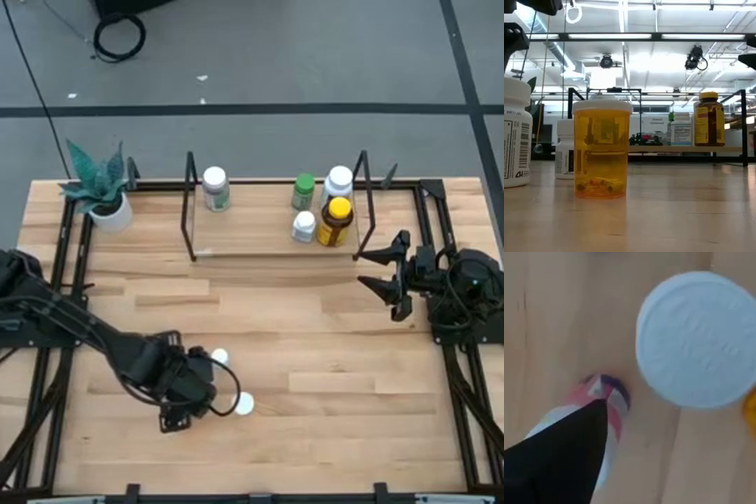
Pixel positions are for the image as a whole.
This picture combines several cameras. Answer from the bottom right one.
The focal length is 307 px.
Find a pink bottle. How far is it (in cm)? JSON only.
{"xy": [602, 391], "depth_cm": 17.5}
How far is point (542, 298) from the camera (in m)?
0.19
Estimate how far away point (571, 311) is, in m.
0.19
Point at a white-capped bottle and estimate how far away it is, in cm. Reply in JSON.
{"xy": [704, 340], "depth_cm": 10.6}
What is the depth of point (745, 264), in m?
0.19
